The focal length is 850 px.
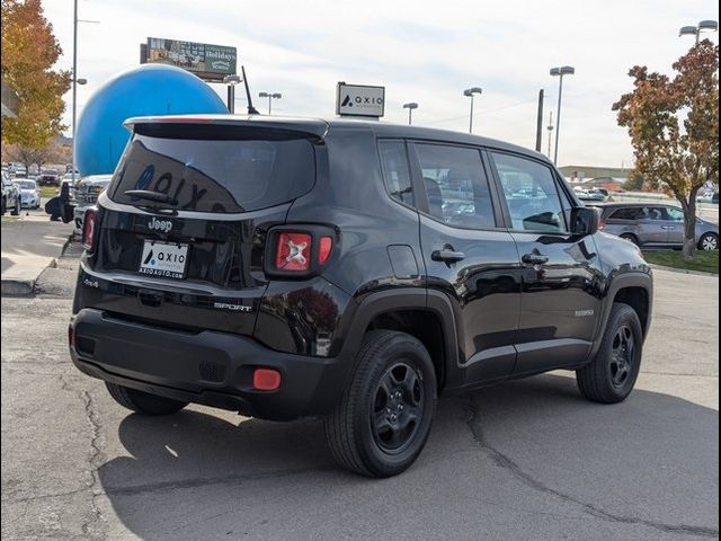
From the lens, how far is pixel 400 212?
14.7ft

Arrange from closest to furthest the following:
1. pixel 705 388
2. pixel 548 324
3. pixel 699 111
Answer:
pixel 548 324, pixel 705 388, pixel 699 111

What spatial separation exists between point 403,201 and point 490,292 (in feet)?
2.75

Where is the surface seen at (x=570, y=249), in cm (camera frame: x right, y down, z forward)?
(143, -14, 578)

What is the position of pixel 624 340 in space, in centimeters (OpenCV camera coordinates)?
(203, 54, 654)

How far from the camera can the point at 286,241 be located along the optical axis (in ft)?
13.1

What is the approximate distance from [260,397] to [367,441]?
659 mm

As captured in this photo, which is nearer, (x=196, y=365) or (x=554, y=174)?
(x=196, y=365)

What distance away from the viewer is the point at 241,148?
425 centimetres

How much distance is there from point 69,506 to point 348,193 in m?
1.94

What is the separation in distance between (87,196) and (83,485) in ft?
46.3

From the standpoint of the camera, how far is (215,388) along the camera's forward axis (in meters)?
3.96

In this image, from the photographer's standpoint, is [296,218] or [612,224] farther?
[612,224]

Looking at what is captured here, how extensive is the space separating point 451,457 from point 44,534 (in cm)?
233

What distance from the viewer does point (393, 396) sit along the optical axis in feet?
14.8

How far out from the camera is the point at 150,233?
4273mm

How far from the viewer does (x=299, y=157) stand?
13.7 ft

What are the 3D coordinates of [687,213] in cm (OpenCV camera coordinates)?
(922, -160, 2392)

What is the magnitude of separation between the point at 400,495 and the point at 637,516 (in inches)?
45.9

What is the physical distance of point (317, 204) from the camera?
160 inches

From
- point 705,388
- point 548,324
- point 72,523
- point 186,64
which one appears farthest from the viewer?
point 186,64

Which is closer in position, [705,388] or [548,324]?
[548,324]

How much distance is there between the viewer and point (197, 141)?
4.36 m
